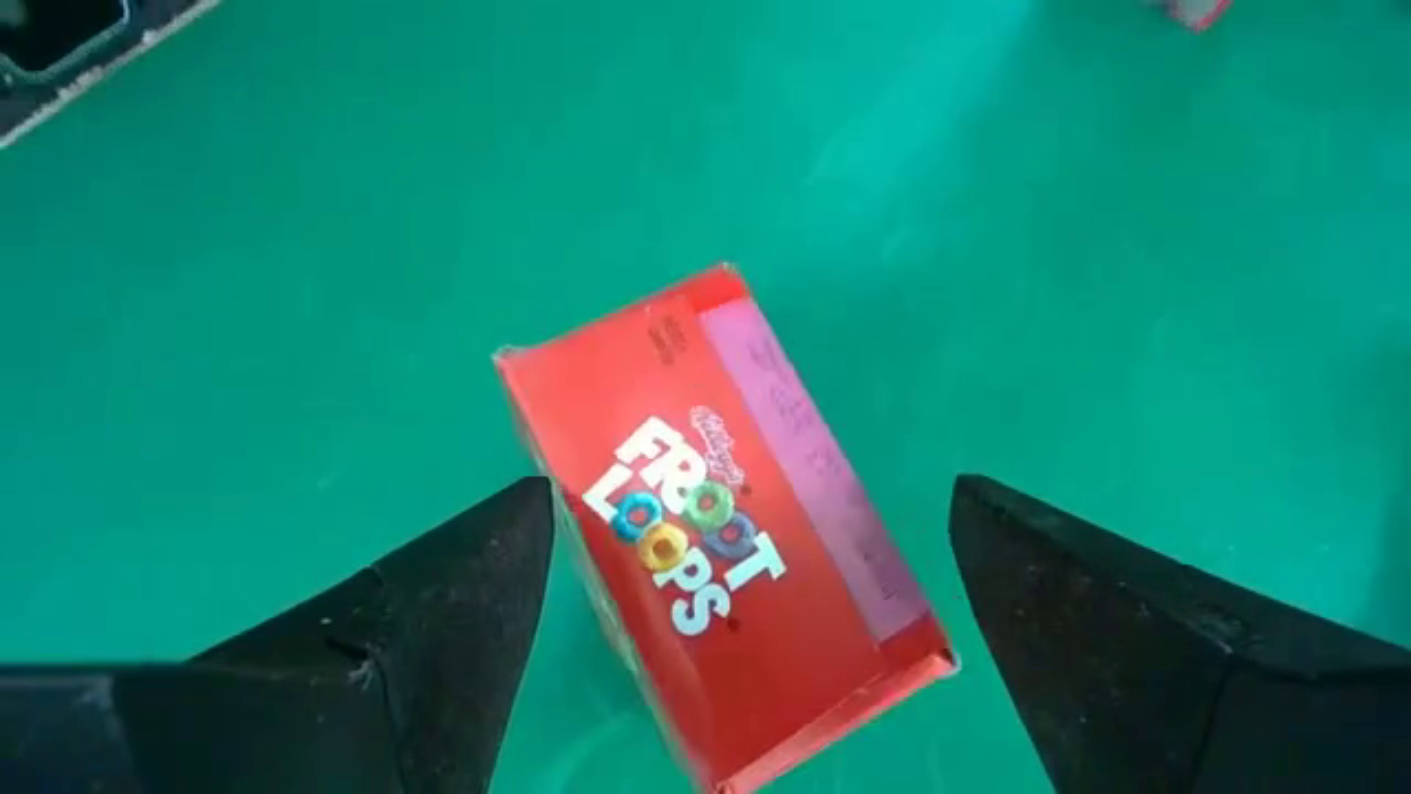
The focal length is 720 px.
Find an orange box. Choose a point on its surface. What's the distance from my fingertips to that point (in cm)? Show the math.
Where the fingertips would meet: pixel (771, 514), depth ≈ 10.9 cm
Orange box: pixel (772, 625), depth ≈ 10.0 cm
Ahead = object depth - fingertip depth = 10.0 - 10.9 = -0.9 cm
Right of the fingertips ≈ -0.1 cm
Down from the fingertips ≈ 1.4 cm
Distance = sqrt(ahead^2 + right^2 + down^2) = sqrt((-0.9)^2 + (-0.1)^2 + 1.4^2) = 1.7 cm
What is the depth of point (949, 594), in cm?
22.6
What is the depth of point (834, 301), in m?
0.256
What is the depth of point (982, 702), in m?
0.216
